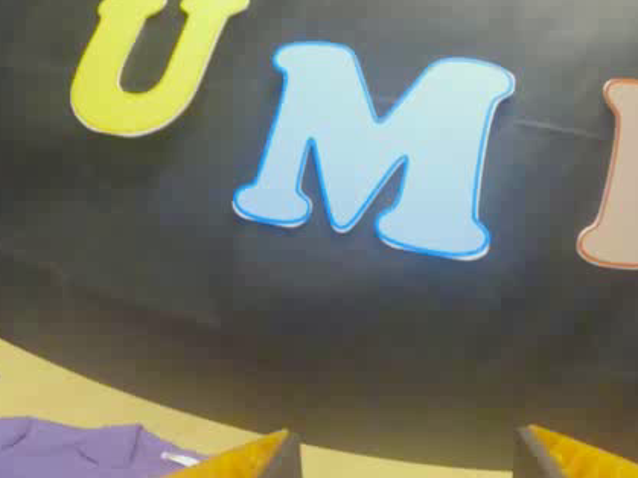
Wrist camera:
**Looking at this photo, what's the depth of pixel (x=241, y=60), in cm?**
Its depth is about 69.2 centimeters.

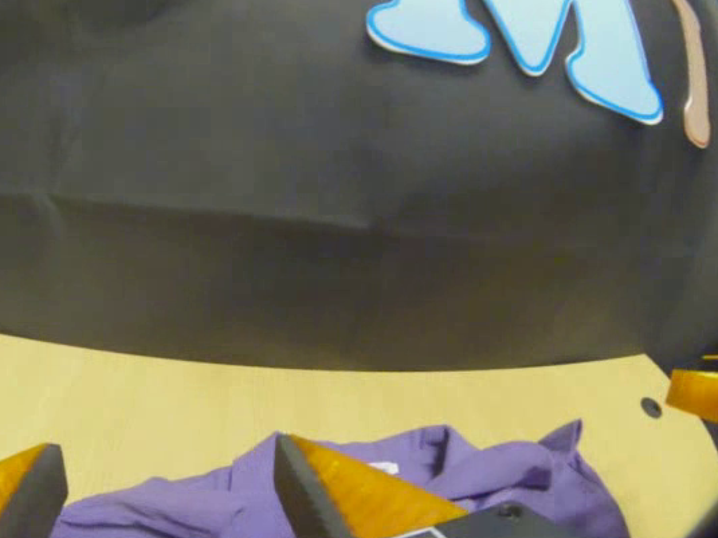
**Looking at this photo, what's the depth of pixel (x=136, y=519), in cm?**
Its depth is about 20.9 centimeters.

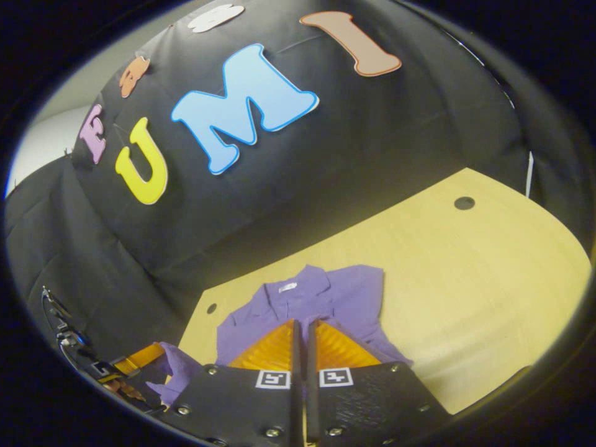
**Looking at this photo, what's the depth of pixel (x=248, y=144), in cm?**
Its depth is about 44.3 centimeters.

